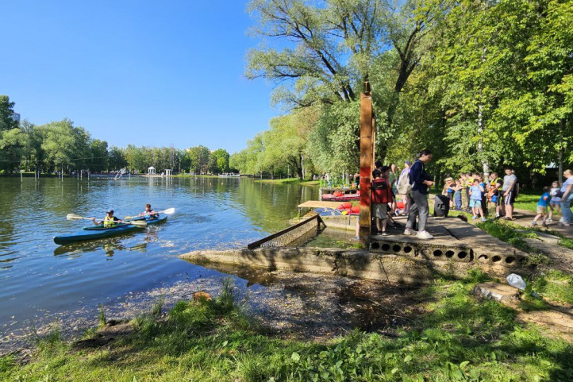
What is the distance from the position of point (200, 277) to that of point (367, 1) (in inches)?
757

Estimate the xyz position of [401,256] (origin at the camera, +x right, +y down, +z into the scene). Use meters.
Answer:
(2.85, 1.65, 7.89)

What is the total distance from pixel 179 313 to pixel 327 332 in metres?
2.70

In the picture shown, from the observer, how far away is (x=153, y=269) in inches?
375

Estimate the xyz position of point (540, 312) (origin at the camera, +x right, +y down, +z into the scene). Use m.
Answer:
(3.85, 1.86, 5.02)

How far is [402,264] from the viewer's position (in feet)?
25.4

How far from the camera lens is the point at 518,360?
3632mm

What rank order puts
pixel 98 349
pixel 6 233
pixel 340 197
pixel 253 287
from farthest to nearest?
pixel 340 197 > pixel 6 233 > pixel 253 287 > pixel 98 349

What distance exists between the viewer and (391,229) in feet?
32.5

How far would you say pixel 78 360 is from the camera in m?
3.84

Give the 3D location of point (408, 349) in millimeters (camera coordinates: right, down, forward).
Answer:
(1493, 1972, 3934)

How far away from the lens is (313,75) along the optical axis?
789 inches

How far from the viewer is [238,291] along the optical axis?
732cm

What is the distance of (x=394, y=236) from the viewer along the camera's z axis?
8.47 m

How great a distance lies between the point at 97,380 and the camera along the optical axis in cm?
327

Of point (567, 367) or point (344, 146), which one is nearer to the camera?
point (567, 367)

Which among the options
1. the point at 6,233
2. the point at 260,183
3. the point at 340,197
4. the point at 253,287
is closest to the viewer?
the point at 253,287

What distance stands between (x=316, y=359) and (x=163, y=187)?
202ft

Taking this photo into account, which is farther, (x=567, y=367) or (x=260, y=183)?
(x=260, y=183)

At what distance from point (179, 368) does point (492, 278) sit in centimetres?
687

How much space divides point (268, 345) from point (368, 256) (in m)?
4.55

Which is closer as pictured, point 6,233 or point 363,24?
point 6,233

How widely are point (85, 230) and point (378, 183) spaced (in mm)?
12538
